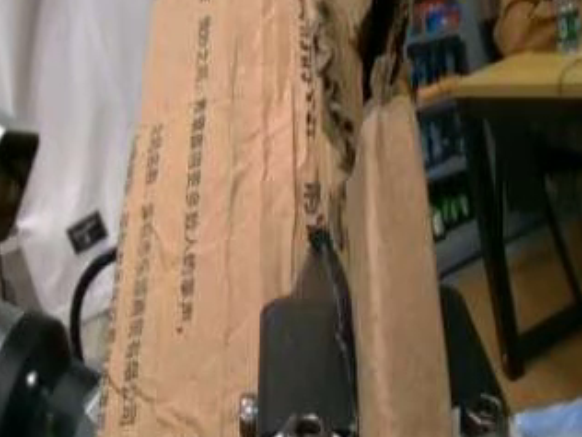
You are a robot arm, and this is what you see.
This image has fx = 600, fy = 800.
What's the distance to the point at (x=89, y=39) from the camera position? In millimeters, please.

Approx. 779 mm.

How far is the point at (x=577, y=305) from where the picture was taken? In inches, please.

Approx. 77.0 in.

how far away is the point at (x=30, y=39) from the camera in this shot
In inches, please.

Approx. 29.8 in.

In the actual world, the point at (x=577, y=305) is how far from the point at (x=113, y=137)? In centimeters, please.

Approx. 167.6 cm.

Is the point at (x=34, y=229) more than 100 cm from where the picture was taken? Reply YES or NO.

NO.

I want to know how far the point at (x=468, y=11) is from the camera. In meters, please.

Approx. 2.544 m.

